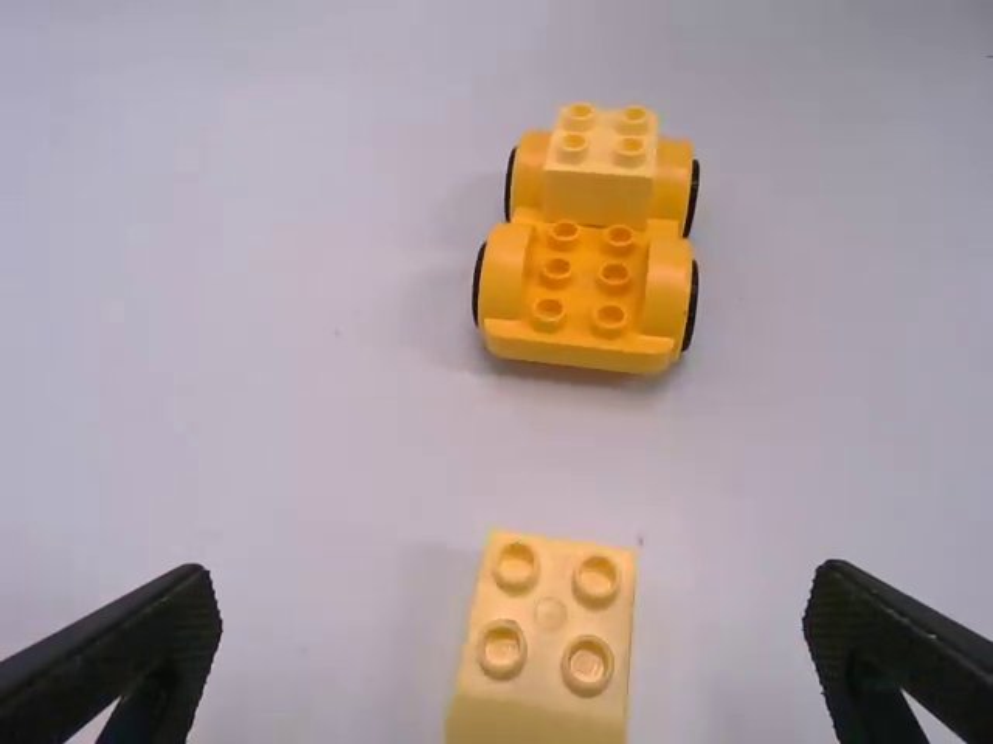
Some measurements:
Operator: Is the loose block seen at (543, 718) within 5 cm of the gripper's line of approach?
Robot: Yes
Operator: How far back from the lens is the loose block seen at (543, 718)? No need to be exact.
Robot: 11 cm
